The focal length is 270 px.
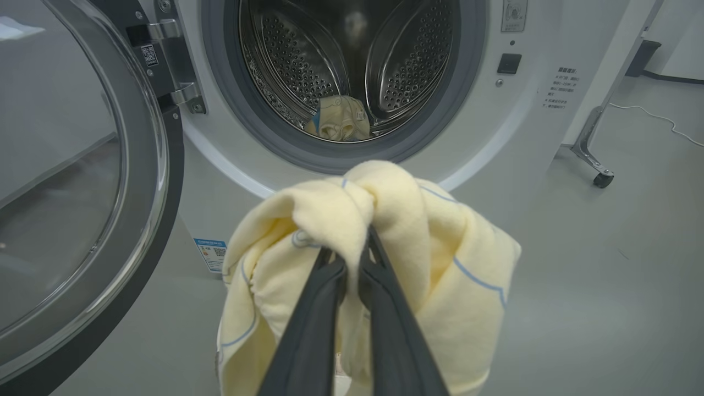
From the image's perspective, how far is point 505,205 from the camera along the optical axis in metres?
0.413

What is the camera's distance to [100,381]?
17.72 inches

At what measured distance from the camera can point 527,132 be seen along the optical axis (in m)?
0.335

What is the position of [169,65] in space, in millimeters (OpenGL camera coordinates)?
(-223, 155, -319)

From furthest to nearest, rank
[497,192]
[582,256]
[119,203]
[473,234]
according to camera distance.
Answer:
1. [582,256]
2. [497,192]
3. [119,203]
4. [473,234]

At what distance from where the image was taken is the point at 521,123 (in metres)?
0.330

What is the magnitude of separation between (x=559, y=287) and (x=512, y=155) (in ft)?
1.478

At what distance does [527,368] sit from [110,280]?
0.628 metres

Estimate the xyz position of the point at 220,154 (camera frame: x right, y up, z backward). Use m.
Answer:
(-0.203, 0.058, -0.415)

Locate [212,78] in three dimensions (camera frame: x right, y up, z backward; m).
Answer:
(-0.179, 0.147, -0.341)

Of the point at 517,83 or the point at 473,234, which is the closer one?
the point at 473,234

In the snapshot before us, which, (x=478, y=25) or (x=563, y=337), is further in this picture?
(x=563, y=337)

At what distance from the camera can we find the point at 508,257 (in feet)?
0.334

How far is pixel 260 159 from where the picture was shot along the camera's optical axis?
0.419m

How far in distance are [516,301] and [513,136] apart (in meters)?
0.417

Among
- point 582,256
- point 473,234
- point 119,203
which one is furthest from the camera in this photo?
point 582,256

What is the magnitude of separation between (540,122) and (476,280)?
32.0 cm

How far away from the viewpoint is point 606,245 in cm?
71.6

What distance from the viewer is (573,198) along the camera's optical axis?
2.847ft

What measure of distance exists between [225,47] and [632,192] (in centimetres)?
129.6

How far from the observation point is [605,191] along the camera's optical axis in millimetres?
902

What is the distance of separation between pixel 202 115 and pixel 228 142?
0.051 meters
